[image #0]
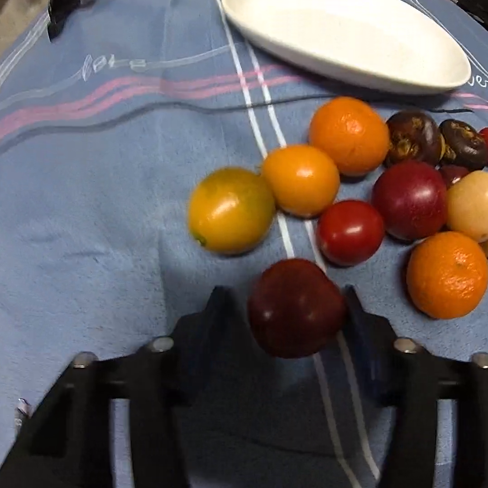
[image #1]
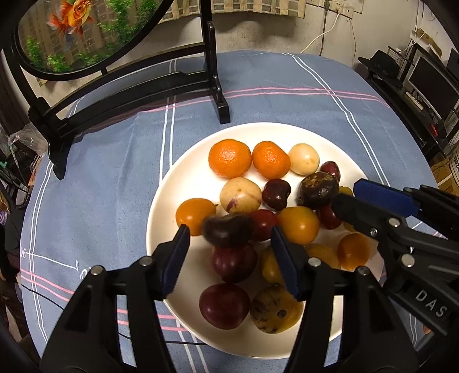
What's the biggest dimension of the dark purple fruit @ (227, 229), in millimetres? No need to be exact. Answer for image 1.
38 millimetres

